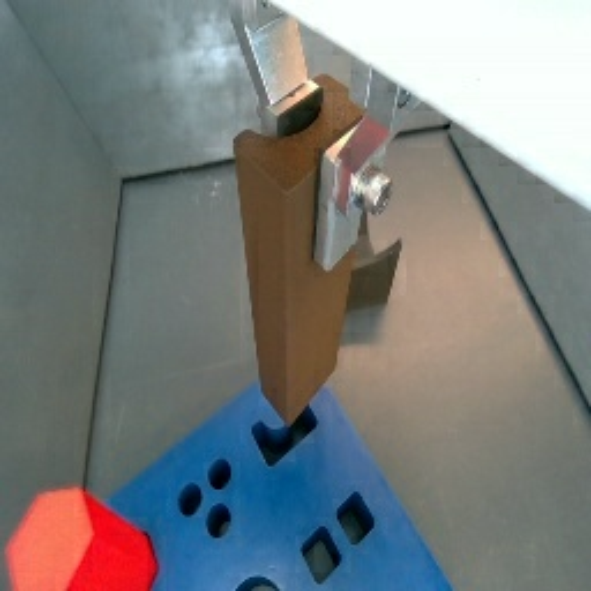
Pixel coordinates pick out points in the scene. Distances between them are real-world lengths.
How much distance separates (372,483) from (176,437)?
0.627ft

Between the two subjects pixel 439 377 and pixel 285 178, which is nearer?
pixel 285 178

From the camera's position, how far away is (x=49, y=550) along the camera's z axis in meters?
0.176

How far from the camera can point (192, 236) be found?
47.7 cm

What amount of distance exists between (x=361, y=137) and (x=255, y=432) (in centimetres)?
24.5

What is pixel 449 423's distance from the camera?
0.357 metres

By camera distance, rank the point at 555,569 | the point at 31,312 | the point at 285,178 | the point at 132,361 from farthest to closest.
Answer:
the point at 132,361 → the point at 31,312 → the point at 555,569 → the point at 285,178

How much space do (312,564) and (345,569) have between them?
2.01 inches

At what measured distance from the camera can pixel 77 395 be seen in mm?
356

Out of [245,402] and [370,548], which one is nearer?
[370,548]

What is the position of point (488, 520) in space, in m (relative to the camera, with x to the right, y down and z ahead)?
(0.177, 0.148, 0.317)

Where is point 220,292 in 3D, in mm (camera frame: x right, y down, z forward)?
(-82, -6, 436)

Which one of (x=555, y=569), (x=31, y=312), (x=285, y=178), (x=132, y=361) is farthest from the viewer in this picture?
(x=132, y=361)

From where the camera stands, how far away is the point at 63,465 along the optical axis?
1.065 feet

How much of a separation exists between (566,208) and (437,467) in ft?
0.913

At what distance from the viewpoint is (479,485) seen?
13.00 inches

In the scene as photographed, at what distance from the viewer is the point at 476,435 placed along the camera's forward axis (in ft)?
1.152

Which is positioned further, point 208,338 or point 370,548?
point 208,338

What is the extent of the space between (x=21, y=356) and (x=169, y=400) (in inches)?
5.38

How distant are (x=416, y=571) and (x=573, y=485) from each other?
0.603 feet

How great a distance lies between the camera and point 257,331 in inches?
7.93

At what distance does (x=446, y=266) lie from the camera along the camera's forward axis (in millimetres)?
445

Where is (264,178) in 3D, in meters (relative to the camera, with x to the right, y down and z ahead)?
(-0.009, -0.032, 0.127)
